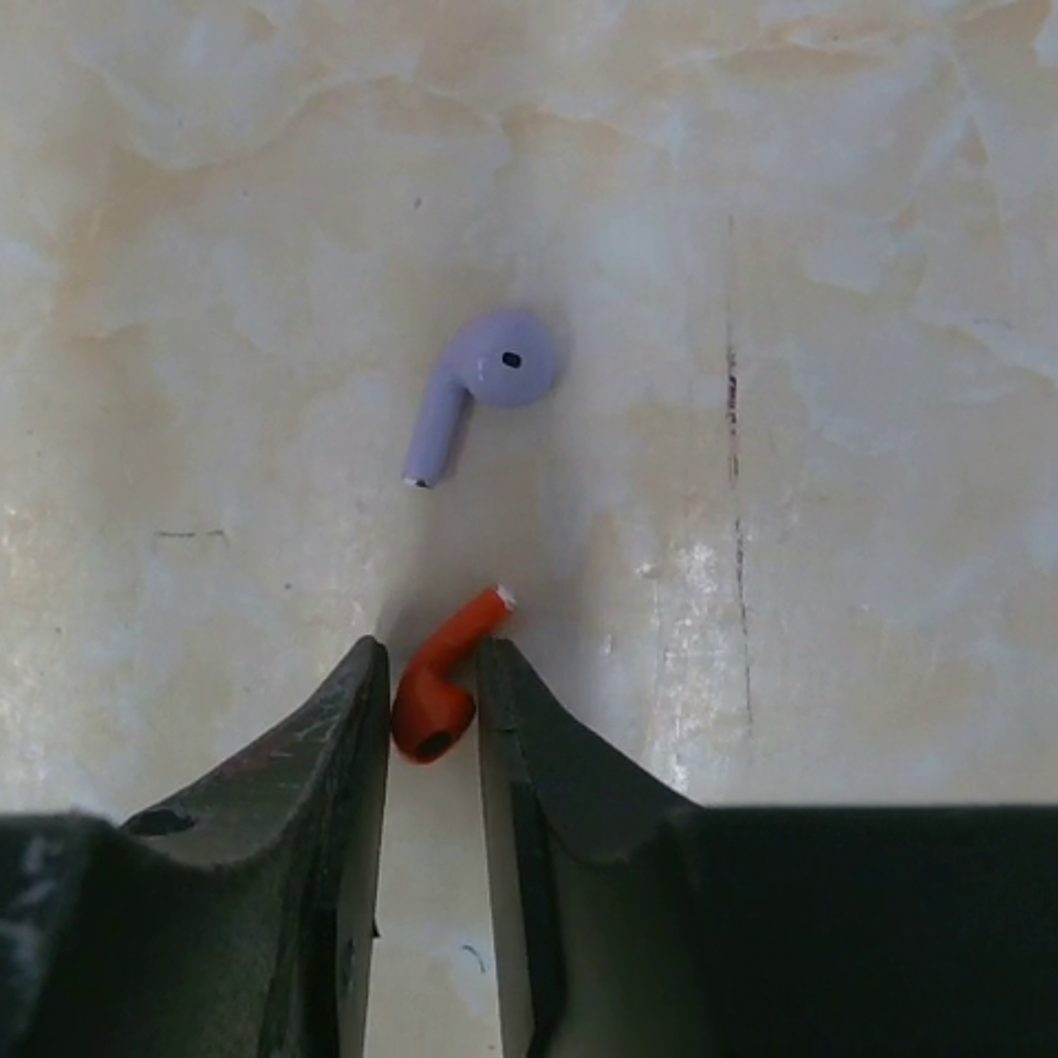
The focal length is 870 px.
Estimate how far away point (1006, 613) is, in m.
0.14
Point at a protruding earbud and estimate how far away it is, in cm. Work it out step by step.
Pixel: (501, 362)
Endpoints: (413, 434), (543, 328)
Size in the image = √((543 - 413)² + (434 - 328)²) = 168 px
Physical size ≈ 2.8 cm
Depth = focal length · physical size / size in the image = 870 · 2.8 / 168 = 14.5 cm
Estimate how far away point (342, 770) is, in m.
0.09
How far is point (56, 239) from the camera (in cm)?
14.6
